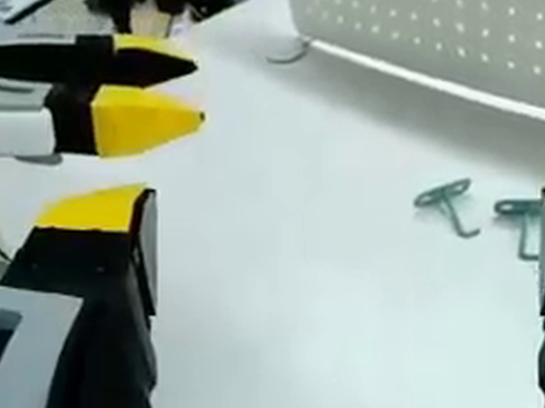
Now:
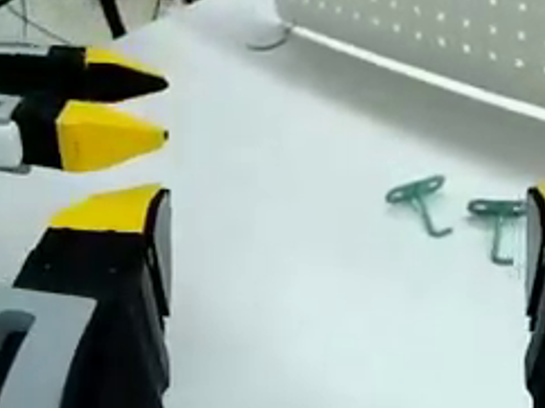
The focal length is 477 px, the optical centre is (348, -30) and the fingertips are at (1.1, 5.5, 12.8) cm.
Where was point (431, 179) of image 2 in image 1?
[458, 182]
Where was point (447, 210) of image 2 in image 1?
[474, 211]
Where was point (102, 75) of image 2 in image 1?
[133, 61]
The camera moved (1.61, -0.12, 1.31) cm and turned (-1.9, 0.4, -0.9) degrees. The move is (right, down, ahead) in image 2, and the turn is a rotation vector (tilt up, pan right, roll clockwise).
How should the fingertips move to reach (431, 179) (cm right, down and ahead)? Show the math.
In image 1: (458, 182)
Lens distortion: too large to triangulate
Depth by eye ~ 30.7 cm
Right of the camera ~ 5.8 cm
Down from the camera ~ 14.6 cm
From the fingertips = (right, down, depth) - fingertips = (5.8, 14.6, 30.7) - (1.1, 5.5, 12.8) = (4.7, 9.1, 17.9) cm
Between the fingers? no
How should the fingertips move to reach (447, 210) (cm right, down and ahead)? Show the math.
In image 1: (474, 211)
Lens distortion: too large to triangulate
Depth by eye ~ 29.8 cm
Right of the camera ~ 6.9 cm
Down from the camera ~ 16.8 cm
From the fingertips = (right, down, depth) - fingertips = (6.9, 16.8, 29.8) - (1.1, 5.5, 12.8) = (5.8, 11.3, 17.0) cm
Between the fingers? no
